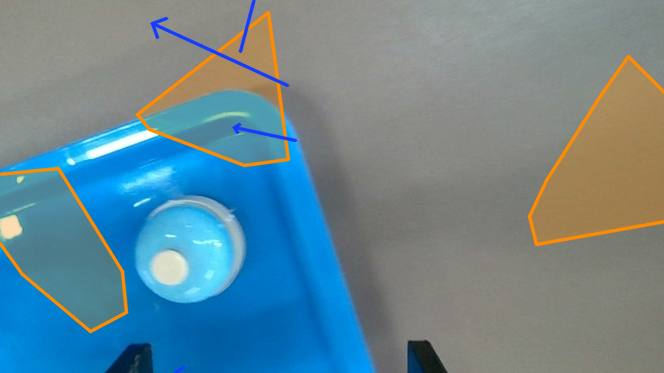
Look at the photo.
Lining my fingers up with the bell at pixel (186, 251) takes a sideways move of 55 millimetres left.
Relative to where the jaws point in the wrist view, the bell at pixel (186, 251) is 19 millimetres up.
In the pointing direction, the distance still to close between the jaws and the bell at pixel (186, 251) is 76 millimetres.
